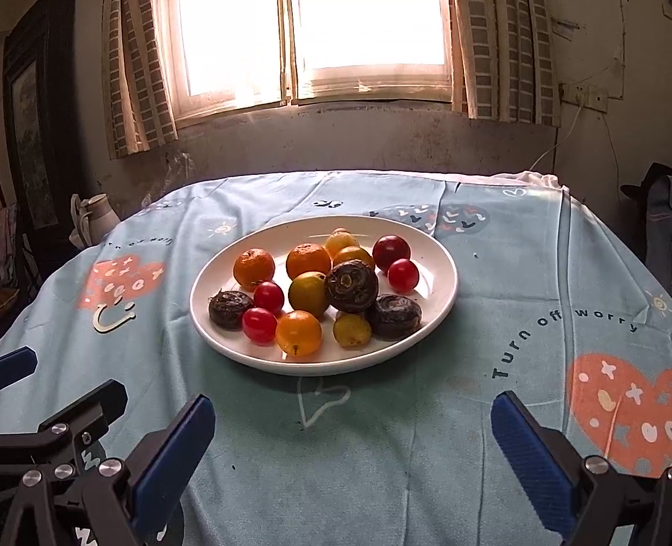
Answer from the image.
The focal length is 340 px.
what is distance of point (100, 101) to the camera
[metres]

Estimated at 1.113 metres.

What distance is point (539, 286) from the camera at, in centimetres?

The camera is 28.9 centimetres from point (539, 286).

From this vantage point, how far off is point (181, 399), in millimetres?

I'd estimate 219 millimetres.

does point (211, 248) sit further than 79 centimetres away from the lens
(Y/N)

N

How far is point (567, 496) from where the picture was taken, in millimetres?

It's roughly 49 millimetres from the lens.

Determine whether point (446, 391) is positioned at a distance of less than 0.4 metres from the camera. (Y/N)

Y

